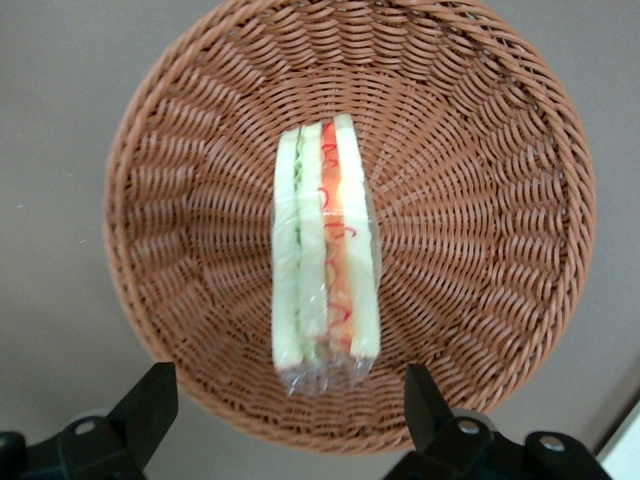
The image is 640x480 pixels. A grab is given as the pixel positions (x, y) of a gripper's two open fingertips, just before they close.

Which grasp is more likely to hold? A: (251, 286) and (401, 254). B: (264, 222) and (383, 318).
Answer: A

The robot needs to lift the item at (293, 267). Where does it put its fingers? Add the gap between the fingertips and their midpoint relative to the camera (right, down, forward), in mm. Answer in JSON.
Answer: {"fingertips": [[251, 270], [393, 241]], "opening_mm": 72, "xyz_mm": [-1, 5, 192]}

